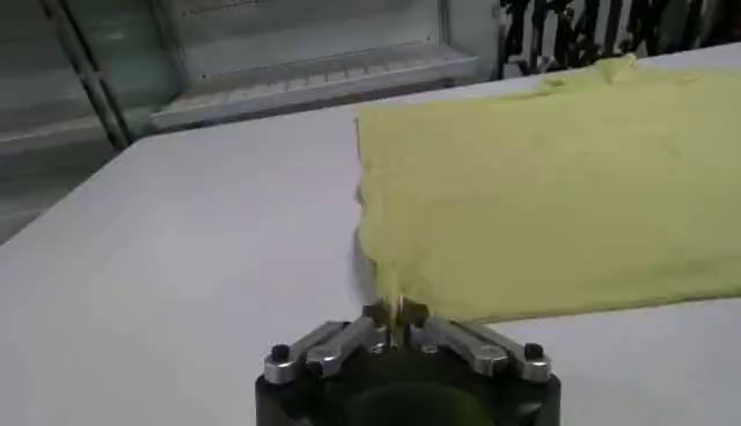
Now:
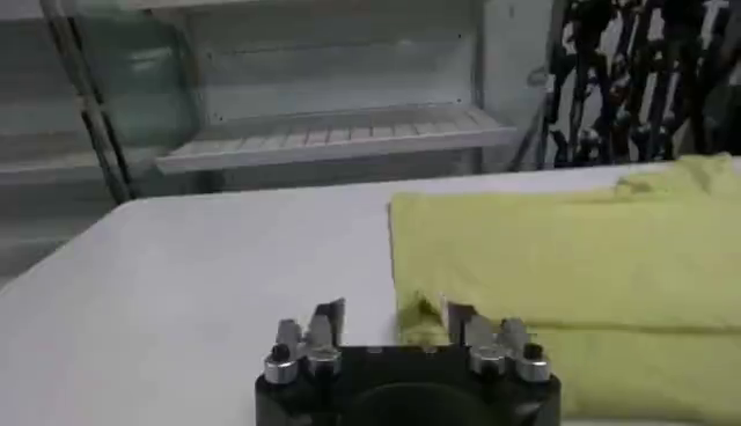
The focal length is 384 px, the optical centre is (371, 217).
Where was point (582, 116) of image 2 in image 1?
[542, 43]
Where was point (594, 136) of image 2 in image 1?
[552, 60]
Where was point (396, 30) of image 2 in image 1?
out of view
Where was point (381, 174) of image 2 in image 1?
hidden
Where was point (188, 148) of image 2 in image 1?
[178, 103]
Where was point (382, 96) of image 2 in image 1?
[355, 41]
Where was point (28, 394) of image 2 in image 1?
[113, 242]
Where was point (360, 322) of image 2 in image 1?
[334, 184]
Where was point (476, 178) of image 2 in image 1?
[430, 93]
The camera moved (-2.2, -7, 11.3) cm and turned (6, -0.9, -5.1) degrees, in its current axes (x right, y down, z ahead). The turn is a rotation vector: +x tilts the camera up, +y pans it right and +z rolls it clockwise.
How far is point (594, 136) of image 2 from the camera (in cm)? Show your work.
Match in image 1: (552, 60)
Lens distortion: small
Without the rotation = (552, 60) rotated by (-6, 0.9, 5.1) degrees = (564, 120)
Disparity in x = 564 − 594 = -30 px
Pixels from centre = 564 − 371 = 193 px
Depth = (focal length × move right − pixels from centre × move ahead) ÷ disparity = (384 × (-2.2) − 193 × 11.3) ÷ (-30) = (-844.8 − 2180.9) ÷ (-30) = -3025.7 ÷ (-30) = 100.9 cm
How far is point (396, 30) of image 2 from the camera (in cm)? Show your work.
Match in image 1: out of view, so can't triangulate
Depth by eye ≈ 116.3 cm
